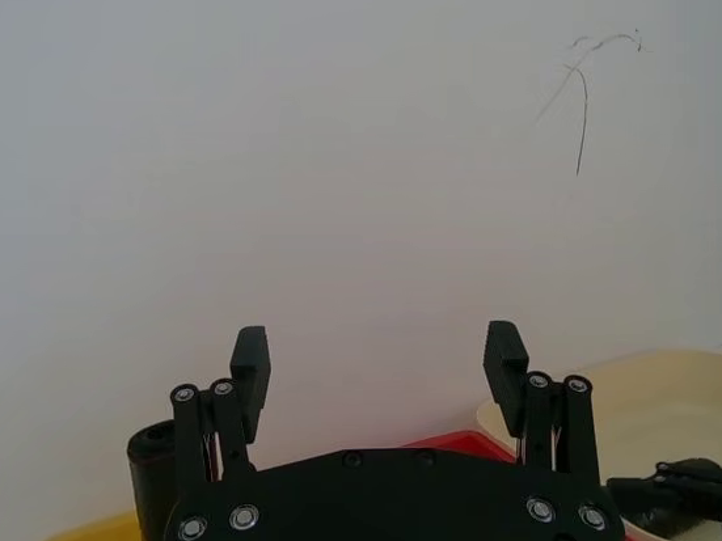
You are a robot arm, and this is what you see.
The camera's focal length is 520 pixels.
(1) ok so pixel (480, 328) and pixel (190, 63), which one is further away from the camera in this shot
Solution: pixel (480, 328)
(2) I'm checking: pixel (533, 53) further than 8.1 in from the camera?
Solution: yes
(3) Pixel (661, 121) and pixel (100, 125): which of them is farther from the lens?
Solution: pixel (661, 121)
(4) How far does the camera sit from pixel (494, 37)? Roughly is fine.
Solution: 18 in
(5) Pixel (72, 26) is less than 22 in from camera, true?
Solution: yes
